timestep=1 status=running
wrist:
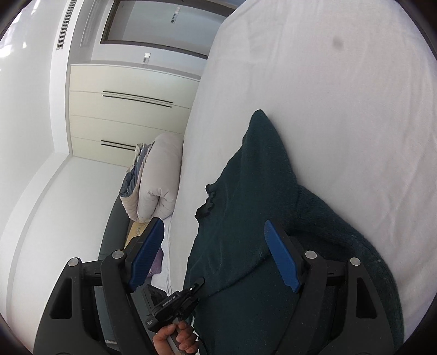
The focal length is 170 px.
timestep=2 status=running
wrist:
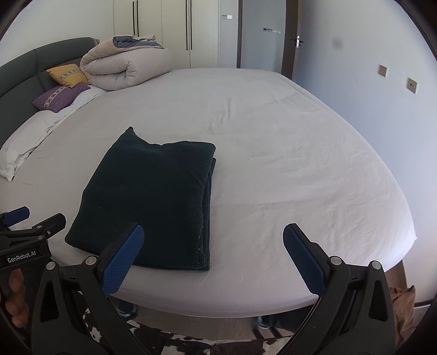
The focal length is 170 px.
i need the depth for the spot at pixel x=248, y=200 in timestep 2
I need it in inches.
About 10.7 inches
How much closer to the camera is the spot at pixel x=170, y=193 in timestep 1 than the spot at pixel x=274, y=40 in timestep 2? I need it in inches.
57.6 inches
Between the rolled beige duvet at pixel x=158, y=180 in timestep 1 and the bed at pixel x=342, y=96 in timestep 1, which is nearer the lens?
The bed
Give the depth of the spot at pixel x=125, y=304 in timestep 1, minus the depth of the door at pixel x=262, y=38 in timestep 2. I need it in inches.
-98.9 inches
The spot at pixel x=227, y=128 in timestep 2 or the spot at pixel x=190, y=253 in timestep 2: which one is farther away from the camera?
The spot at pixel x=227, y=128 in timestep 2
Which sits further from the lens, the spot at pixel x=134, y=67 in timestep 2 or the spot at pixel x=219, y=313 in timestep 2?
The spot at pixel x=134, y=67 in timestep 2
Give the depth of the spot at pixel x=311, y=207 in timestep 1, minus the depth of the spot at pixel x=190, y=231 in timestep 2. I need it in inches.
-1.8 inches
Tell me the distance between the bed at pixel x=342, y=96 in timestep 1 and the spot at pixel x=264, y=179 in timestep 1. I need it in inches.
About 5.8 inches
